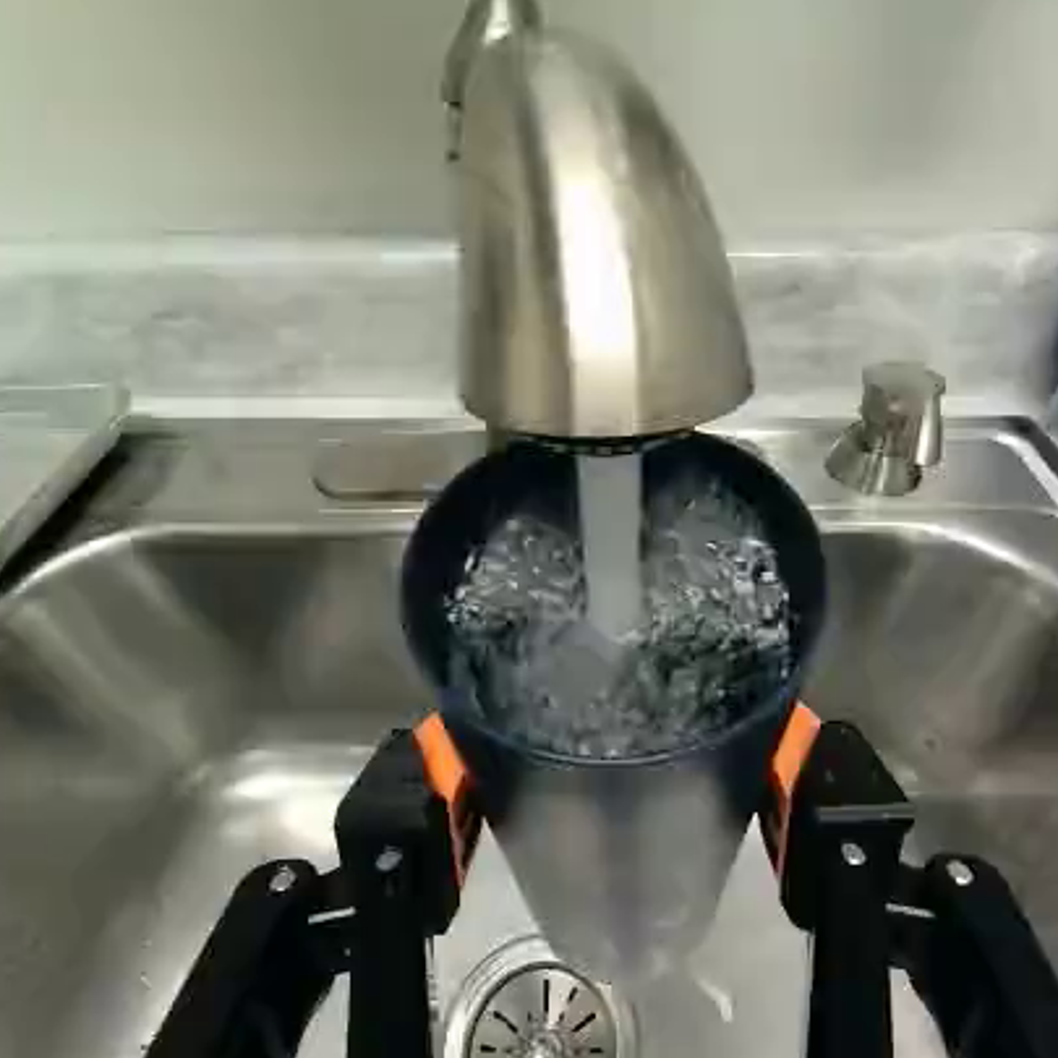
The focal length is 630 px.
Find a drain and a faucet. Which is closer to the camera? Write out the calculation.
Drain: pixel (542, 1043), depth ≈ 36.4 cm
Faucet: pixel (604, 333), depth ≈ 9.5 cm
Comparison: 9.5 < 36.4
Closer to the camera: faucet
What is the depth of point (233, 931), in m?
0.110
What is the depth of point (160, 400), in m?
0.414
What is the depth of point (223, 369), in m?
0.403
